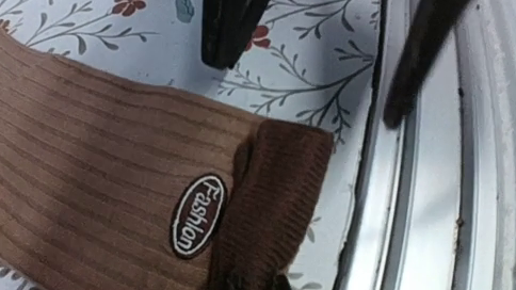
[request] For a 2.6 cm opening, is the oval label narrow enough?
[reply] yes
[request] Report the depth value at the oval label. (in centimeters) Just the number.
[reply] 11
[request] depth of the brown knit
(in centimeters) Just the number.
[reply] 11
